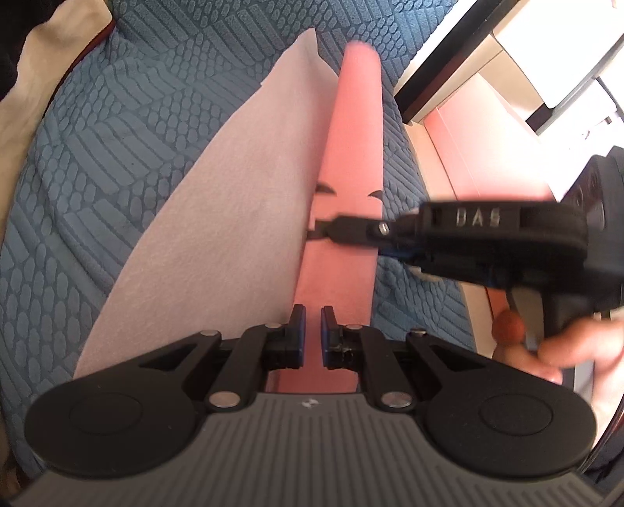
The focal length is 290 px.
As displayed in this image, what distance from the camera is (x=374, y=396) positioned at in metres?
0.061

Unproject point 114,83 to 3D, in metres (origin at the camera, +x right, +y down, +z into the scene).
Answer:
(-0.176, -0.150, 0.187)

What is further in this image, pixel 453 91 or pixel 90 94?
pixel 453 91

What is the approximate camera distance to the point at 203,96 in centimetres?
23.0

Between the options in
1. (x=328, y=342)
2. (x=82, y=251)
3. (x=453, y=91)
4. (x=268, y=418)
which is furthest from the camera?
(x=453, y=91)

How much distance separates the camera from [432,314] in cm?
26.0

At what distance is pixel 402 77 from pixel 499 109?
152mm

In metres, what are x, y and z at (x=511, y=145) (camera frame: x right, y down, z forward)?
(0.267, -0.139, 0.301)

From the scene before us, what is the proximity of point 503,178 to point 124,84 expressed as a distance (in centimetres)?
44.1

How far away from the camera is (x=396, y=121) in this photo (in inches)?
14.29

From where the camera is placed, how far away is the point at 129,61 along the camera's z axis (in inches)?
7.79

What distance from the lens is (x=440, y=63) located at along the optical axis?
31.9cm

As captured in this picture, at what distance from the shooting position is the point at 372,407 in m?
0.057

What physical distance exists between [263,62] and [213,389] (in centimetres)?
33.4

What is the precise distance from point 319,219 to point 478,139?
313 millimetres

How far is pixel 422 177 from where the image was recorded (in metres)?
0.351

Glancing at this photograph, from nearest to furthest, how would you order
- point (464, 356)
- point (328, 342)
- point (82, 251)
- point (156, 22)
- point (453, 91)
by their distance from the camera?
point (464, 356)
point (328, 342)
point (82, 251)
point (156, 22)
point (453, 91)

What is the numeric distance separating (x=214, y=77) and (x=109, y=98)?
0.358 feet

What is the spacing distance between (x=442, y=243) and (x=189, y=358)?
0.132 m

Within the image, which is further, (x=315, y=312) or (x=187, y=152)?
(x=187, y=152)

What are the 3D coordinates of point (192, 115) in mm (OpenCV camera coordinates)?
(-100, -115, 217)

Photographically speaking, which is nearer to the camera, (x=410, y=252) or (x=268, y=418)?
(x=268, y=418)

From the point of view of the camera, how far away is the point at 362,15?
0.851 ft
